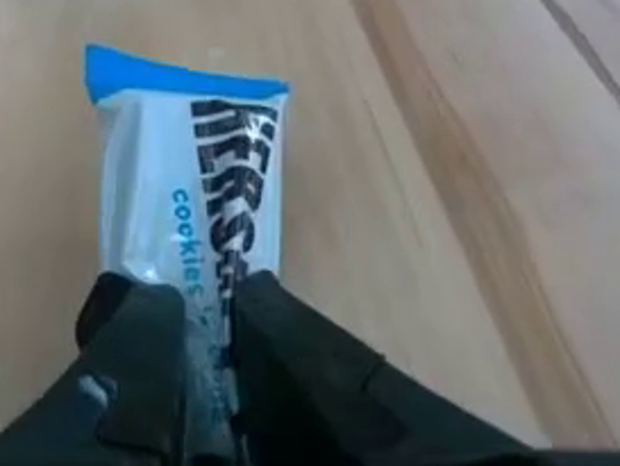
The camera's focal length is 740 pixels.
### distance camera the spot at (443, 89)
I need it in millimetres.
The camera is separated from the spot at (443, 89) by 164 mm.

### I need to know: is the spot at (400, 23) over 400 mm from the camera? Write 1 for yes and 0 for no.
0

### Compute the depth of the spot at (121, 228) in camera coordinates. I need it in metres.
From the lens, the spot at (121, 228) is about 0.105 m away.

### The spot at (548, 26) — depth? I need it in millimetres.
The spot at (548, 26) has a depth from the camera of 181 mm.

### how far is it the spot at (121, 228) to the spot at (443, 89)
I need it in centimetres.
In the real scene, the spot at (121, 228) and the spot at (443, 89) are separated by 8.5 cm, point to point.

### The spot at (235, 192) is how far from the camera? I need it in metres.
The estimated depth of the spot at (235, 192) from the camera is 0.109 m.

